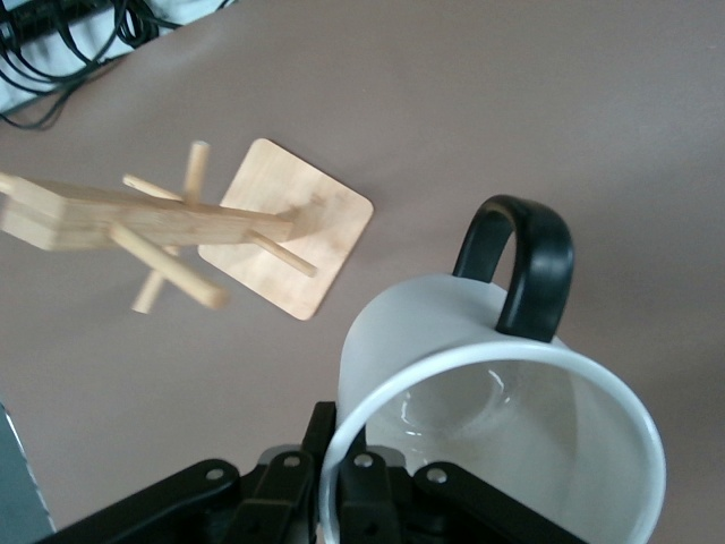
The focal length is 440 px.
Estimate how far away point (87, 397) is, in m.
0.577
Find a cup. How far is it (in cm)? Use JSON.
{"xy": [469, 333], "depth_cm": 11.9}
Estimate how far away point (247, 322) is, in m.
0.537
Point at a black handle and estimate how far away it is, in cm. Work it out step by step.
Position in the image: (535, 303)
Edge pixels: (497, 328), (535, 201)
Span in the image = sqrt((535 - 497)**2 + (328 - 201)**2) = 133 px
Physical span ~ 3.7 cm
Depth = focal length * physical span / span in the image = 440 * 3.7 / 133 = 12.2 cm
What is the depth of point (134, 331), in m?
0.559
